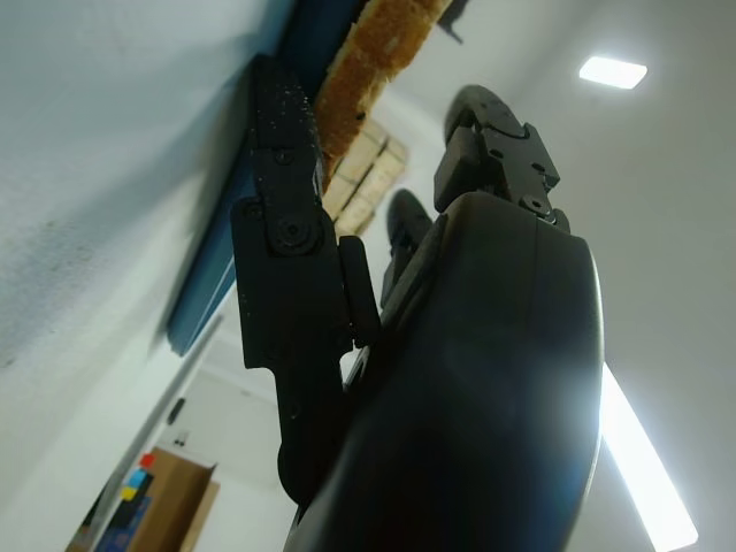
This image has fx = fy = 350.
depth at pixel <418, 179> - 3.76 m
